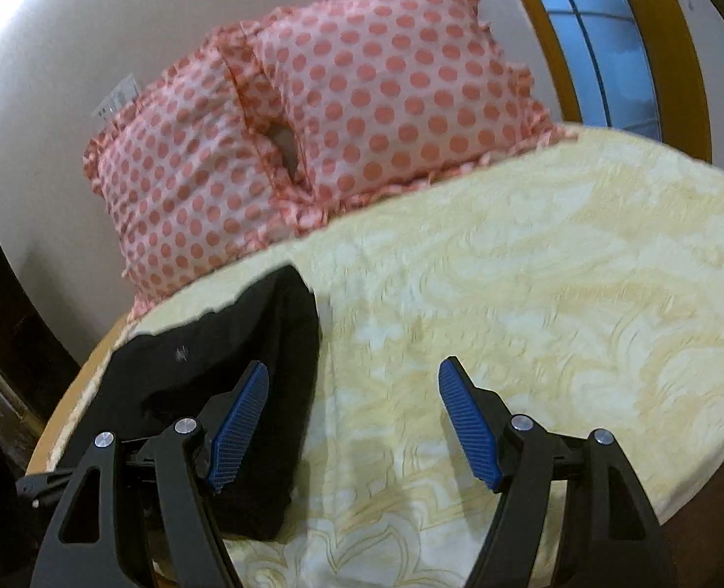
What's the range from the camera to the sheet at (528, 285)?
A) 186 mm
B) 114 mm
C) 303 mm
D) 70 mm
A
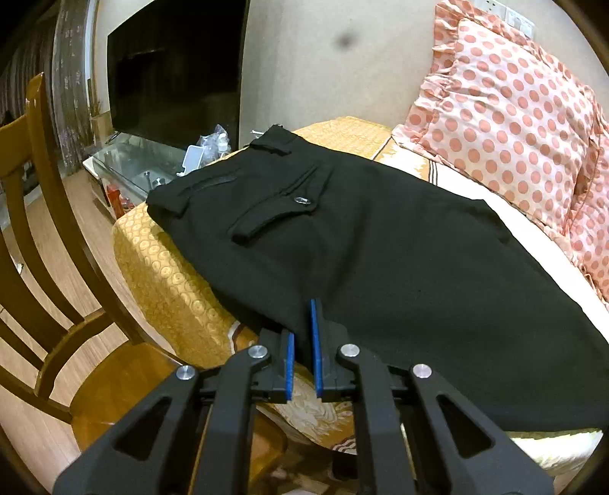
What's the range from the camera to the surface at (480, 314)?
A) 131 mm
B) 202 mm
A
